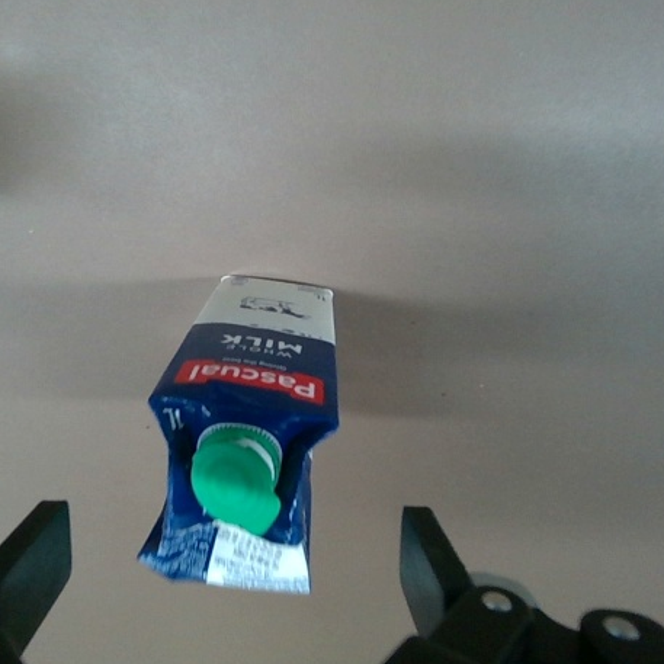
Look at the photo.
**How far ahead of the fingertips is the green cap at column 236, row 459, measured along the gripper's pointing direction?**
0.7 inches more.

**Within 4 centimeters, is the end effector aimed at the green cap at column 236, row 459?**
Yes.

